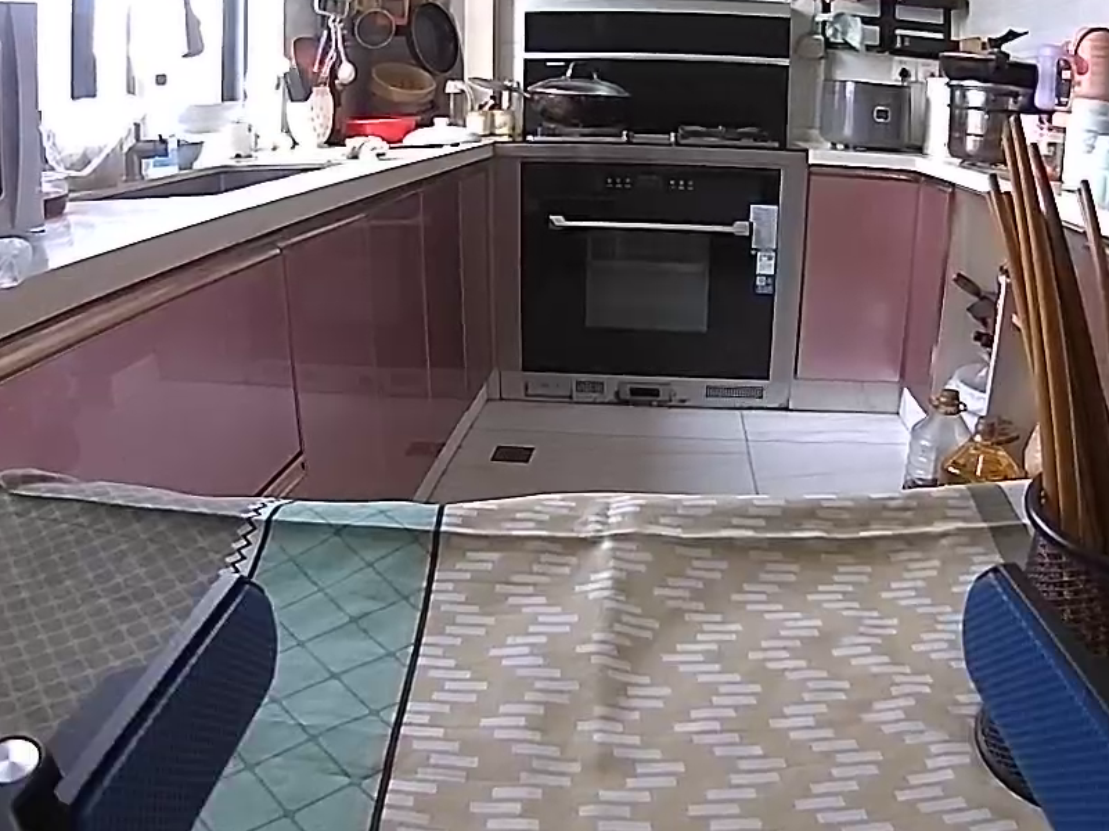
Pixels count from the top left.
Input: Check whether the oven @ (662, 259) measures more than 2 metres from side to side.
Output: no
Input: Quick one: depth of the oven @ (662, 259), in m?
Output: around 2.45 metres
